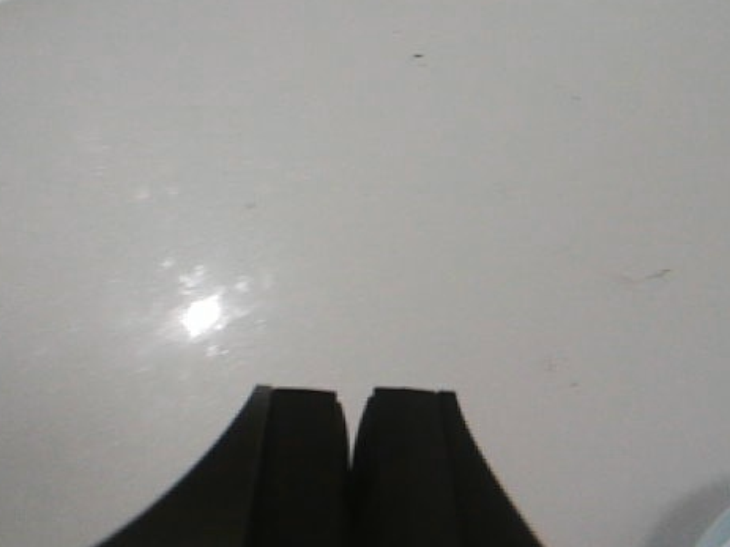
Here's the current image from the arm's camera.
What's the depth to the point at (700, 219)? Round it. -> 49cm
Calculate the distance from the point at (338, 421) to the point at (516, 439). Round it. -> 35cm
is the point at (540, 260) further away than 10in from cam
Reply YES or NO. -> YES
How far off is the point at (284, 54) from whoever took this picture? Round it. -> 56cm
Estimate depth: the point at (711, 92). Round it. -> 52cm
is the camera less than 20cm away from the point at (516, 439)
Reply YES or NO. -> NO
